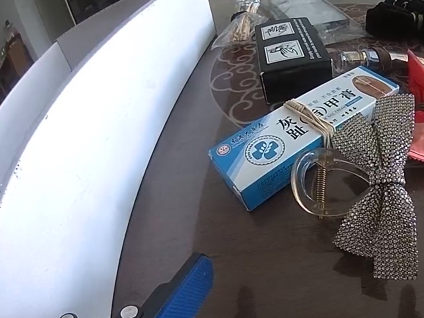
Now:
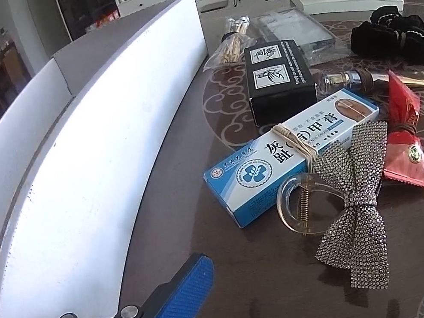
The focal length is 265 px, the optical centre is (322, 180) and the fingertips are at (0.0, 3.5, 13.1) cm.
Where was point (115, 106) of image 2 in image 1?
[114, 80]
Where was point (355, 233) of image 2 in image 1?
[381, 215]
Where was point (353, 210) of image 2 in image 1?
[379, 189]
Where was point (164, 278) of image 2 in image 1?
[164, 275]
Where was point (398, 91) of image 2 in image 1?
[418, 71]
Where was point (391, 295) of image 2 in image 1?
[413, 287]
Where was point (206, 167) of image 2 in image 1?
[212, 145]
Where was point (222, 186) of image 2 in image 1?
[229, 164]
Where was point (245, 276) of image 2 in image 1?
[252, 265]
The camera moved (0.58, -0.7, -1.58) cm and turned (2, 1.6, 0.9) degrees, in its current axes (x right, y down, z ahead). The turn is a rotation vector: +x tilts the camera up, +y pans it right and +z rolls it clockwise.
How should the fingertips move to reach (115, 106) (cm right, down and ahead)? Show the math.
Match in image 1: (114, 80)
Lens distortion: too large to triangulate
Depth ≈ 14.3 cm
Right of the camera ≈ -15.0 cm
Down from the camera ≈ -5.3 cm
Offset = (right, down, depth) - fingertips = (-15.0, -5.3, 14.3) - (0.0, 3.5, 13.1) = (-15.0, -8.8, 1.2) cm
Between the fingers? no
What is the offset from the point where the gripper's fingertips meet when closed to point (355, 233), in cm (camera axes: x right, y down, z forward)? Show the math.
Match in image 1: (381, 215)
Lens distortion: small
Without the rotation = (381, 215) rotated by (-2, -1.6, -0.9) degrees = (374, 223)
Parallax in x = 374 - 355 = 19 px
Pixels from centre = 374 - 322 = 52 px
Depth = (focal length · move right - pixels from centre · move ahead) / parallax = (265 · 0.58 - 52 · (-1.58)) / 19 = (153.7 - (-82.16)) / 19 = 235.86 / 19 = 12.4 cm
Right of the camera = (x - centre x) · depth / focal length = (355 - 322) · 12.4 / 265 = 1.5 cm
Down from the camera = (y - centre y) · depth / focal length = (233 - 180) · 12.4 / 265 = 2.5 cm
Offset = (right, down, depth) - fingertips = (1.5, 2.5, 12.4) - (0.0, 3.5, 13.1) = (1.5, -1.0, -0.7) cm
Between the fingers? maybe
